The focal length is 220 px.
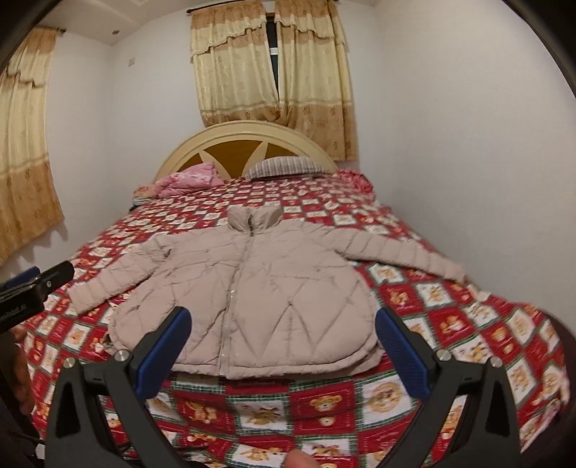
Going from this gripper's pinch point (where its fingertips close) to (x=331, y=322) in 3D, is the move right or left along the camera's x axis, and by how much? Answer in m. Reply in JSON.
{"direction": "right", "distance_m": 0.067}

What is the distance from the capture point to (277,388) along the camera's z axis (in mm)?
247

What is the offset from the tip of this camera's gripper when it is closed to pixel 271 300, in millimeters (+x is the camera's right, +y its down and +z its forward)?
(-18, 48, 209)

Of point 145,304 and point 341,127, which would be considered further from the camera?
point 341,127

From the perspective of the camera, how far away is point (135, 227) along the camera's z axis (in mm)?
963

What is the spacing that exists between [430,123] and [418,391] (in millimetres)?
1768

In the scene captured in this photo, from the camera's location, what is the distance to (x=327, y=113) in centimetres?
166.8

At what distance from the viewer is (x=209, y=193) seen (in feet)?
4.616

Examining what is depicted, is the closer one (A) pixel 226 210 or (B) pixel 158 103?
(A) pixel 226 210

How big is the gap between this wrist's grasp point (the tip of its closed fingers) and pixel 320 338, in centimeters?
17.2

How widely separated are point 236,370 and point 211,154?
6.316ft

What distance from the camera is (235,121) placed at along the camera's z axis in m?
1.680

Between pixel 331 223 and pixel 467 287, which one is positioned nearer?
pixel 467 287

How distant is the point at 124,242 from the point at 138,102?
5.923 feet

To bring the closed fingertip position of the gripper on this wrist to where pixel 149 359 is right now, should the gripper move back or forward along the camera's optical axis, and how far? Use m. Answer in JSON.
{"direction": "back", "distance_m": 0.060}

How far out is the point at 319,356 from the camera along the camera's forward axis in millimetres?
252

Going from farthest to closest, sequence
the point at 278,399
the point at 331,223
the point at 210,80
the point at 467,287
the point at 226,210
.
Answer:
the point at 210,80
the point at 226,210
the point at 331,223
the point at 467,287
the point at 278,399

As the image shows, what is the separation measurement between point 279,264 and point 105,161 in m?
2.372

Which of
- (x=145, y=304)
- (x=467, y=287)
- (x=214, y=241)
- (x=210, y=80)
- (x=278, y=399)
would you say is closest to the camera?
(x=278, y=399)

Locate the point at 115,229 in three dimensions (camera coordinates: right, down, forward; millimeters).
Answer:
(-949, -95, 986)

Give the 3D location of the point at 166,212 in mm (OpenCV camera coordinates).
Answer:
(-655, -188, 1116)

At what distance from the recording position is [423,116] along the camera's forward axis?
1.203 m

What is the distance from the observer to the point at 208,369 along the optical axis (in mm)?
245

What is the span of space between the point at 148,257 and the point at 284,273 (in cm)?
43.3

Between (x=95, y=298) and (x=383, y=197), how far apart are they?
232.3 cm

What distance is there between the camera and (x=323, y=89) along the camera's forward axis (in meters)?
1.562

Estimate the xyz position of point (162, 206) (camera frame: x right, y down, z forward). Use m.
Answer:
(-0.781, -0.254, 1.268)
